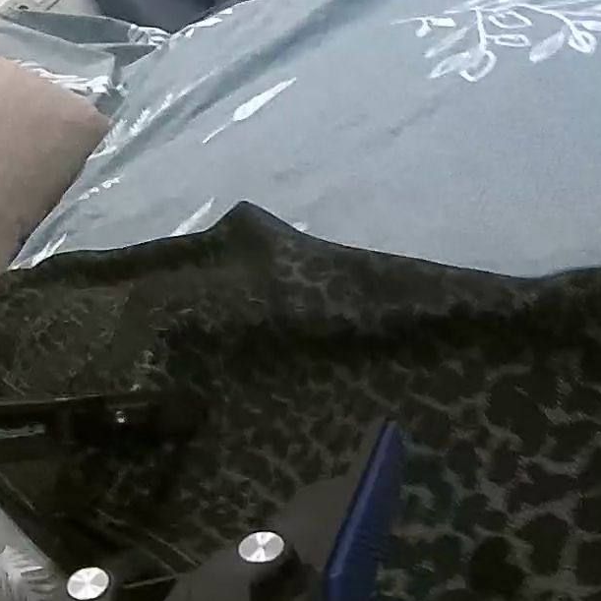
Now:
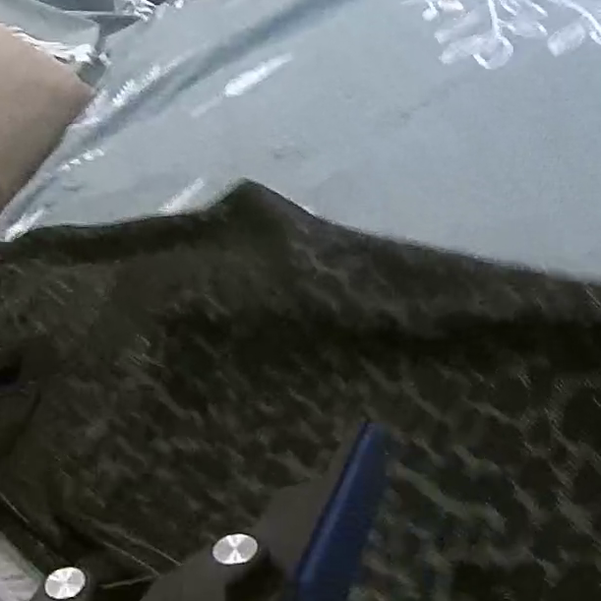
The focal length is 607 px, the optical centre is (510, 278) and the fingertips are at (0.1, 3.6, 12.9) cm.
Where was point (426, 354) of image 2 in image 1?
[380, 353]
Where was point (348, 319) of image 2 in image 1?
[313, 325]
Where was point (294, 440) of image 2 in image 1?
[272, 435]
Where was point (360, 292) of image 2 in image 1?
[335, 301]
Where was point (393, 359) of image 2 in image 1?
[355, 360]
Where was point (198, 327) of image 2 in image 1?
[195, 339]
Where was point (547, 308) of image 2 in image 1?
[475, 303]
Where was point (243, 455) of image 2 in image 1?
[230, 450]
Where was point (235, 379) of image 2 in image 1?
[230, 385]
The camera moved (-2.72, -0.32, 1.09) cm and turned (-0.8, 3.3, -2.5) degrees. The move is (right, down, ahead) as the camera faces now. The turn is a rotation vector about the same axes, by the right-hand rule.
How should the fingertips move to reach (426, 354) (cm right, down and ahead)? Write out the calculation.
Match in image 1: (380, 353)
Lens distortion: small
Corrected for the turn = (380, 353) rotated by (0.8, -3.3, 2.5) degrees = (340, 339)
Disparity in x = 340 - 426 = -86 px
Pixels from centre = 340 - 510 = -170 px
Depth = (focal length * move right - pixels from centre * move ahead) / disparity = (607 * (-2.72) - (-170) * 1.09) / (-86) = (-1651.04 - (-185.3)) / (-86) = -1465.74 / (-86) = 17.0 cm
Right of the camera = (x - centre x) * depth / focal length = (426 - 510) * 17.0 / 607 = -2.4 cm
Down from the camera = (y - centre y) * depth / focal length = (354 - 278) * 17.0 / 607 = 2.1 cm
From the fingertips = (right, down, depth) - fingertips = (-2.4, 2.1, 17.0) - (0.1, 3.6, 12.9) = (-2.5, -1.5, 4.1) cm
Between the fingers? no
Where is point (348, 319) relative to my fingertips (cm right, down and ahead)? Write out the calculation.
Match in image 1: (313, 325)
Lens distortion: small
Corrected for the turn = (313, 325) rotated by (0.8, -3.3, 2.5) degrees = (272, 308)
Disparity in x = 272 - 348 = -76 px
Pixels from centre = 272 - 510 = -238 px
Depth = (focal length * move right - pixels from centre * move ahead) / disparity = (607 * (-2.72) - (-238) * 1.09) / (-76) = (-1651.04 - (-259.42)) / (-76) = -1391.62 / (-76) = 18.3 cm
Right of the camera = (x - centre x) * depth / focal length = (348 - 510) * 18.3 / 607 = -4.9 cm
Down from the camera = (y - centre y) * depth / focal length = (319 - 278) * 18.3 / 607 = 1.2 cm
From the fingertips = (right, down, depth) - fingertips = (-4.9, 1.2, 18.3) - (0.1, 3.6, 12.9) = (-5.0, -2.4, 5.4) cm
Between the fingers? no
